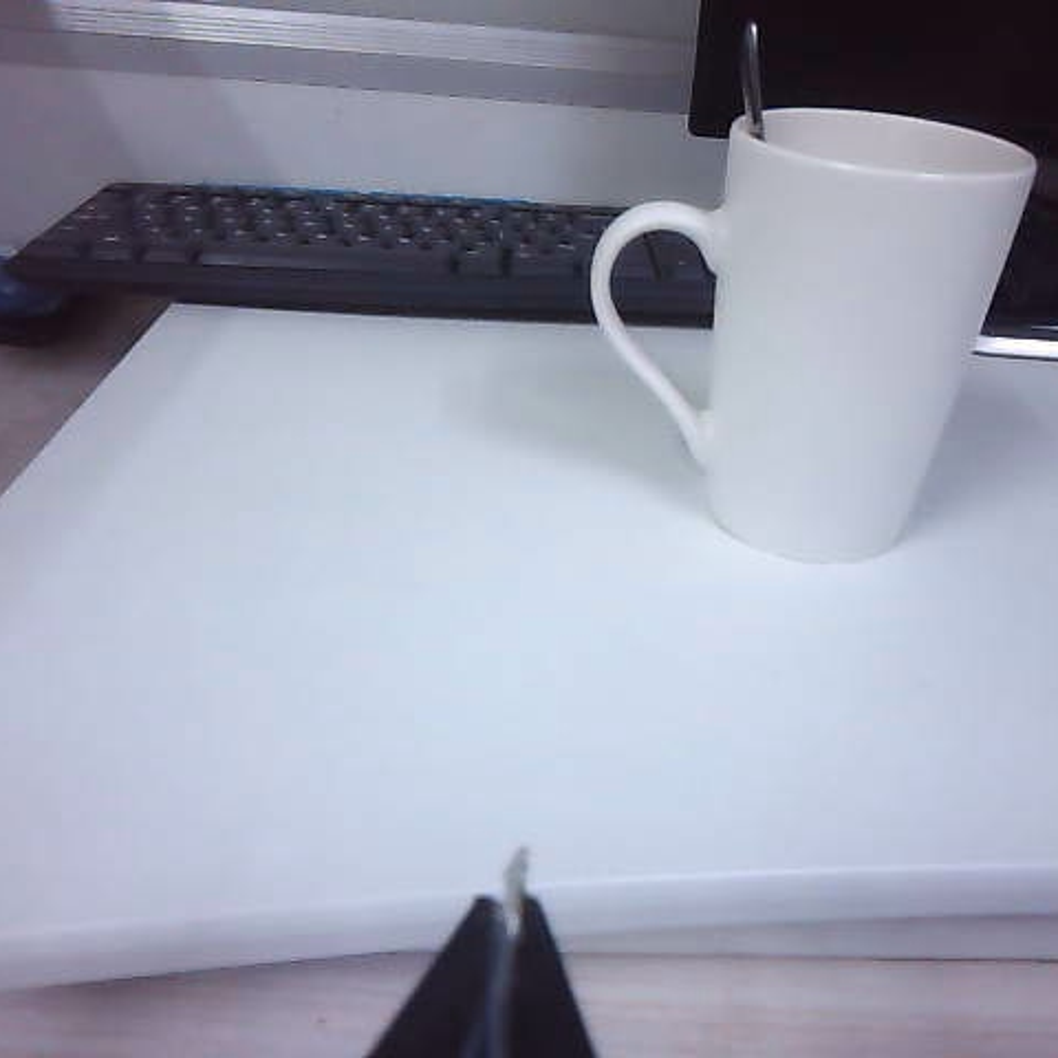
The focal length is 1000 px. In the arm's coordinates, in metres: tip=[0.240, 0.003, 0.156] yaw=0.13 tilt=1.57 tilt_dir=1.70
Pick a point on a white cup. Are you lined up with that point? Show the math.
White cup: at (856, 331)
Going straight down, the gripper lands: below the picture
Error right in the picture ≈ 0.075 m
Error up in the picture ≈ 0.204 m
Picture right, in the arm's axes = (cos(yaw), sin(yaw)) = (cos(0.13), sin(0.13)) = (0.992, 0.130)
Picture up, in the arm's axes = (-sin(yaw), cos(yaw)) = (-0.130, 0.992)
Move = error right × picture right + error up × picture up = 0.075 × (0.992, 0.130) + 0.204 × (-0.130, 0.992) = (0.048, 0.212) m
New position = tip + move = (0.240, 0.003) + (0.048, 0.212) = (0.288, 0.215) m
Distance to move = √(0.048² + 0.212²) = 0.217 m
Lined up (within 0.02 m)? 0.217 ≥ 0.02, so no
